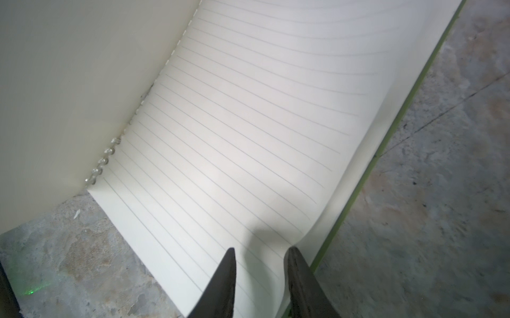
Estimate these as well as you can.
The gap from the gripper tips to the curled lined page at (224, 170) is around 5 cm.
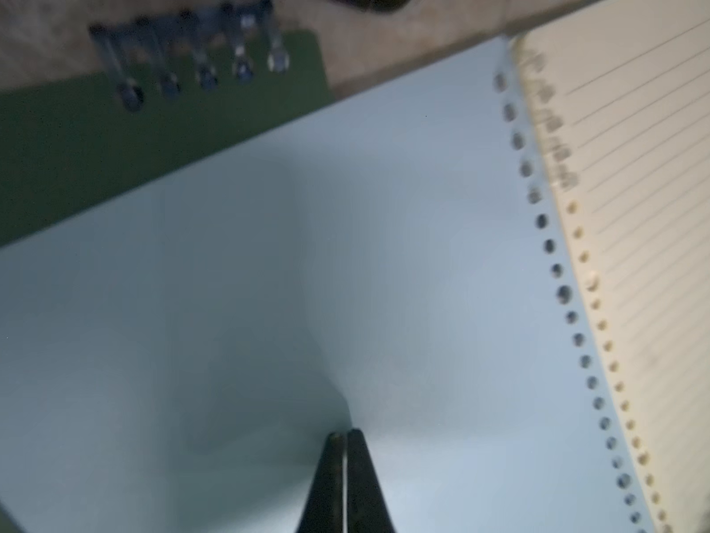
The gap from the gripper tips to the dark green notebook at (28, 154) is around 11 cm.
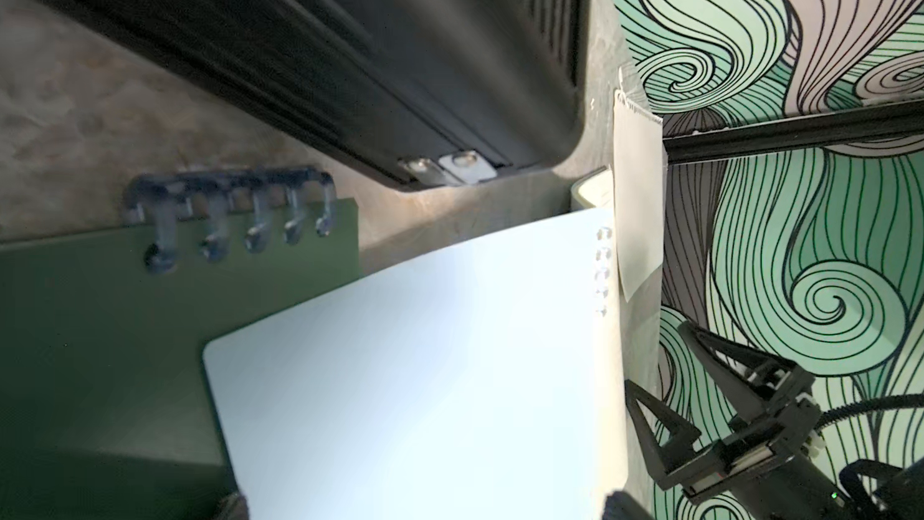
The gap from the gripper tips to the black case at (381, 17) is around 9 cm.
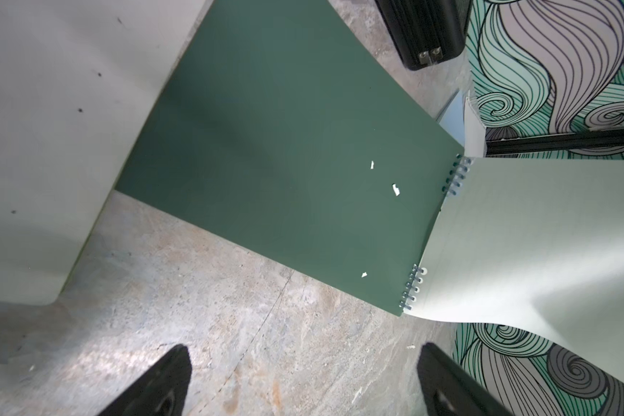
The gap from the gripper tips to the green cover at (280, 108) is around 14 cm.
